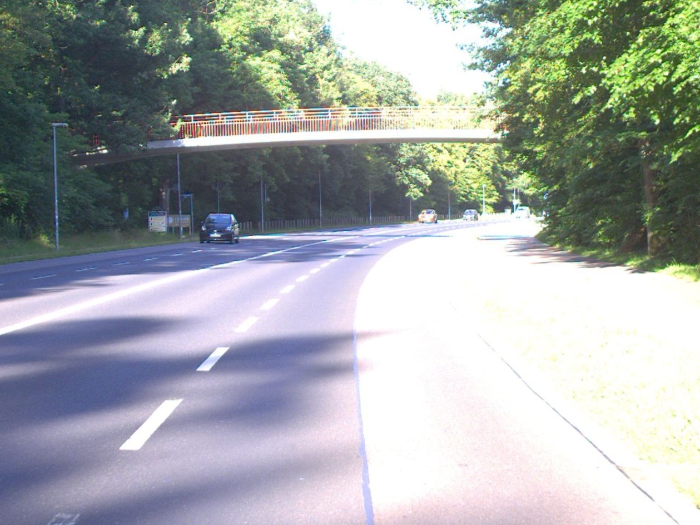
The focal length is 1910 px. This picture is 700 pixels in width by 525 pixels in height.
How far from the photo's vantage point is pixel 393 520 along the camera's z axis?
9.42 m

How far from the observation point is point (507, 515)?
9.80 meters

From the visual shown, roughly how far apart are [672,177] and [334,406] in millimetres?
36579

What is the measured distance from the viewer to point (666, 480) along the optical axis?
11.2 m

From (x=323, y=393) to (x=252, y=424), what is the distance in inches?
95.3

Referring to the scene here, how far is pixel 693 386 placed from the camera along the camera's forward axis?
15596 millimetres

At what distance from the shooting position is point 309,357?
778 inches

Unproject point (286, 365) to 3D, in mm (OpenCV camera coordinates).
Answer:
(-638, 1016, 18958)

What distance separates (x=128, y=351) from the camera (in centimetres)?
2014

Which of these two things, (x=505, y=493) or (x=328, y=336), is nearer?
(x=505, y=493)

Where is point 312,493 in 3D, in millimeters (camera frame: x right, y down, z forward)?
(-203, 1253, 10421)

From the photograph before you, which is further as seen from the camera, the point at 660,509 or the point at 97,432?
the point at 97,432

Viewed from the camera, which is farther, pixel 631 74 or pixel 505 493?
pixel 631 74

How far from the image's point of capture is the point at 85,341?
22002 mm

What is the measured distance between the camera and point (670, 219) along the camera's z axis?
4665cm

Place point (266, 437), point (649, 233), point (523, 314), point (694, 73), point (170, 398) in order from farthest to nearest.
point (649, 233) > point (694, 73) > point (523, 314) > point (170, 398) > point (266, 437)

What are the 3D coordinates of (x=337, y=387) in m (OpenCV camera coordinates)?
(-0.11, 1.08, 16.69)

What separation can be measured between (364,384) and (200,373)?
1.80m

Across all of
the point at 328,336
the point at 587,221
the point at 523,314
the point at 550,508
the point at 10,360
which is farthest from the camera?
the point at 587,221

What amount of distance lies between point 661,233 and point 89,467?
1865 inches

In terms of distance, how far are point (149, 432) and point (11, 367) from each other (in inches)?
218

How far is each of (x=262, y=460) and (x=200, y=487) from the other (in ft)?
4.03

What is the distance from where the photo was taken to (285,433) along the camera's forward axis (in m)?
13.4
